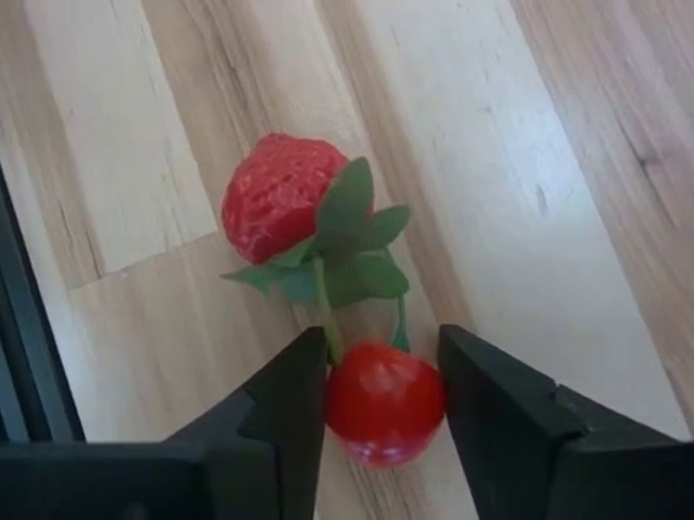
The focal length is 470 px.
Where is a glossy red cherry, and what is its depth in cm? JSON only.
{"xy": [380, 400], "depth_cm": 9.1}
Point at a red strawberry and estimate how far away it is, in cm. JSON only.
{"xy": [276, 195], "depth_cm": 9.1}
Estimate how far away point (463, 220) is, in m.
0.113
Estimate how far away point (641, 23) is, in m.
0.108
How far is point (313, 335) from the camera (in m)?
0.099
